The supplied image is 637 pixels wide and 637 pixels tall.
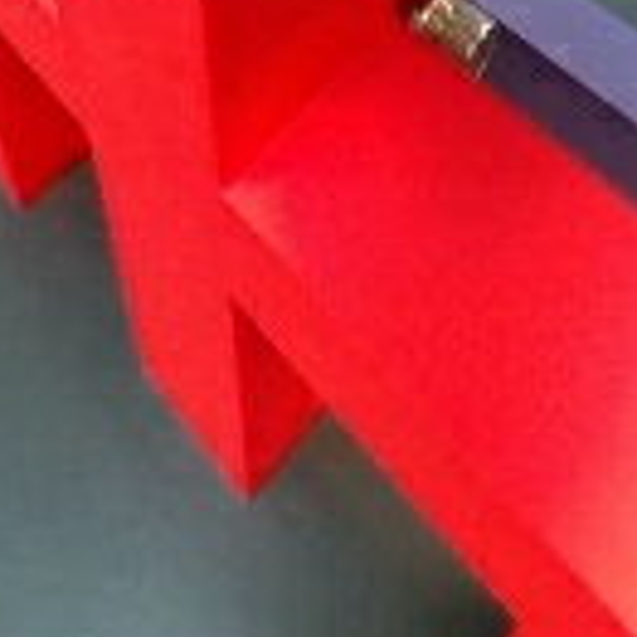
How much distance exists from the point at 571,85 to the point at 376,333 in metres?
0.083

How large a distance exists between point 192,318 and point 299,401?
0.029 meters

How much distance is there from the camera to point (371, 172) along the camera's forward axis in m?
0.086

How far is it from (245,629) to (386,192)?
2.81 inches

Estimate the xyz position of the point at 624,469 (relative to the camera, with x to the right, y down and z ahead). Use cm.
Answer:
(2.8, 1.0, 7.3)

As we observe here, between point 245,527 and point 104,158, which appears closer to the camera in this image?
point 104,158

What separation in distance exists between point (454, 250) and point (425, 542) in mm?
68

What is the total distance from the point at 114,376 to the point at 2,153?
4.4cm

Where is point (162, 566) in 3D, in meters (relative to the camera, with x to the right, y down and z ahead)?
(-0.028, 0.033, 0.135)

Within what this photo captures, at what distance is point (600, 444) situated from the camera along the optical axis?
74 millimetres

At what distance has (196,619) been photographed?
0.132 metres

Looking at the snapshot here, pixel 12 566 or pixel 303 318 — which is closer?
pixel 303 318

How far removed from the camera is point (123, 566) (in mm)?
134

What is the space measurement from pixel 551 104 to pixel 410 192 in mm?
75

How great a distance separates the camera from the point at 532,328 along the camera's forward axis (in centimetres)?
7.9

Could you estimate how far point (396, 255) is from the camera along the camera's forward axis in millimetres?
82

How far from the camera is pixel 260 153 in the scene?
8.7 centimetres

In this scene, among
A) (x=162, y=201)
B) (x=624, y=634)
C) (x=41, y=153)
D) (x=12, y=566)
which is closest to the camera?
(x=624, y=634)

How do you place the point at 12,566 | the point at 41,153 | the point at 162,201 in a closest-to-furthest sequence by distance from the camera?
1. the point at 162,201
2. the point at 12,566
3. the point at 41,153

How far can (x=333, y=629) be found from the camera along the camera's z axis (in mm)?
133

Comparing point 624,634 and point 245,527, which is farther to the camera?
point 245,527

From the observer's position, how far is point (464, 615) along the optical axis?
13.6 cm

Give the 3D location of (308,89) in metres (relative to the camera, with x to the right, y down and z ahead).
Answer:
(-0.001, -0.020, 0.089)
